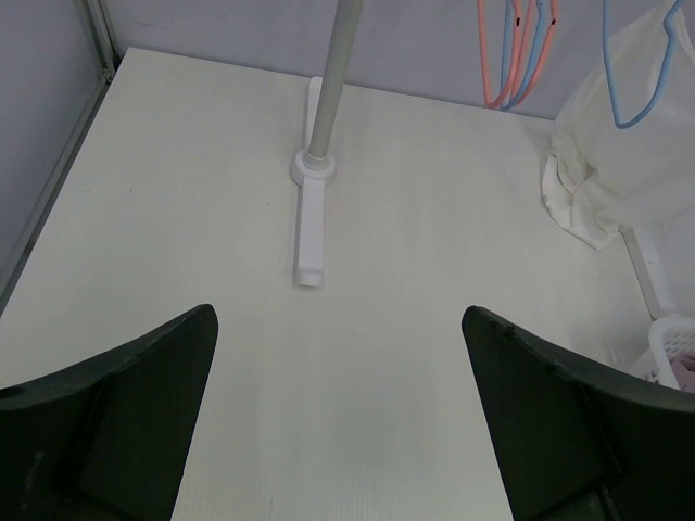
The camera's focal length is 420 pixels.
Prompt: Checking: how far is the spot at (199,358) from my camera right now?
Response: 13.2 centimeters

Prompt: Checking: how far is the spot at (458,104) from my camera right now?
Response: 74.8 centimeters

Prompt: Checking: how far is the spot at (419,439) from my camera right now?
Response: 43.6 centimeters

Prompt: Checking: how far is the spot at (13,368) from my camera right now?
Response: 39.9 centimeters

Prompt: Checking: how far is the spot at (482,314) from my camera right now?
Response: 13.6 centimeters

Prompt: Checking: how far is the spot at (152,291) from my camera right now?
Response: 46.4 centimeters

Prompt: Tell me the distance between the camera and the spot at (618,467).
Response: 6.8 centimeters

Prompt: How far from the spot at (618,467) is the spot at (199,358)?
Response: 11.1 centimeters

